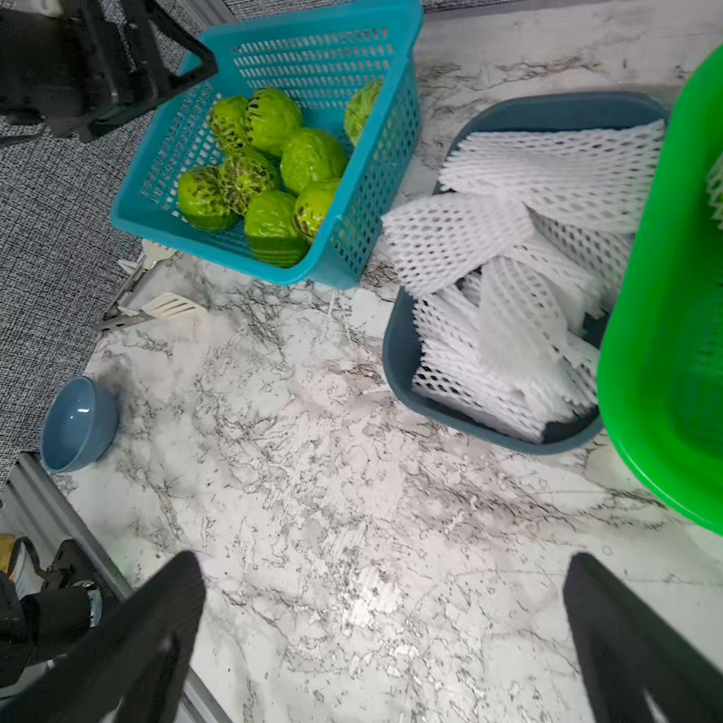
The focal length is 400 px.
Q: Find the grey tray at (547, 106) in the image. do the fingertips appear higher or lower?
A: lower
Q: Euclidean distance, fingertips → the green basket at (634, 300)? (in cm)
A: 19.5
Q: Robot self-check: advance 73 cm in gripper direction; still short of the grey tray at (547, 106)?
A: no
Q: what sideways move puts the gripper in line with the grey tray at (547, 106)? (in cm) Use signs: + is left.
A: -11.9
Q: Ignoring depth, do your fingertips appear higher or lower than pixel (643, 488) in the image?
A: lower
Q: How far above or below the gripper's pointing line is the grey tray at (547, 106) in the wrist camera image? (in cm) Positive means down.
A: -10.6
